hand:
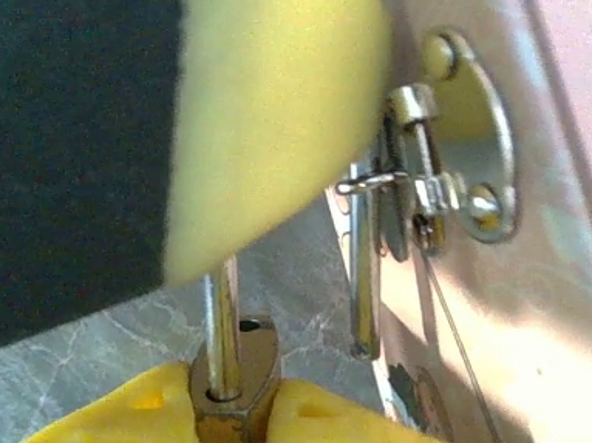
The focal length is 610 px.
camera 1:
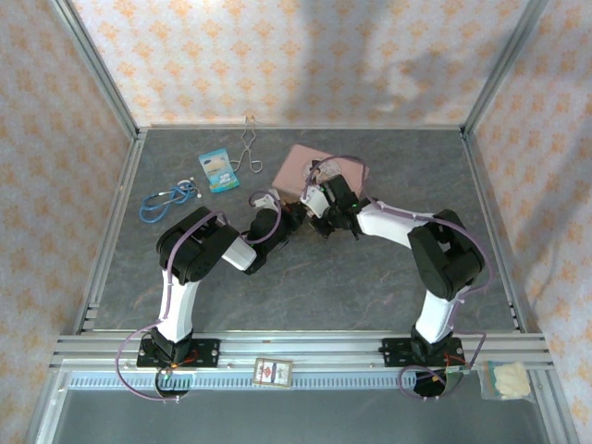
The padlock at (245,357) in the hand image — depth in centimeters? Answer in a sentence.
The depth is 9.0 centimeters.
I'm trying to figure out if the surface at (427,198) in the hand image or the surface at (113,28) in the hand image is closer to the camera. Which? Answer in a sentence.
The surface at (113,28) in the hand image is closest.
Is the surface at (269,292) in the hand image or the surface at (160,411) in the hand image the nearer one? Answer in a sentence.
I'd say the surface at (160,411) in the hand image.
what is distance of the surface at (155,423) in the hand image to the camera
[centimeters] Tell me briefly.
Estimated at 7.6 centimeters.
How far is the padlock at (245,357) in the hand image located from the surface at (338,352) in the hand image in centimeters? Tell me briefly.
About 4.9 centimeters.
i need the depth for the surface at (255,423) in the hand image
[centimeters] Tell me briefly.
About 8.2 centimeters from the camera.
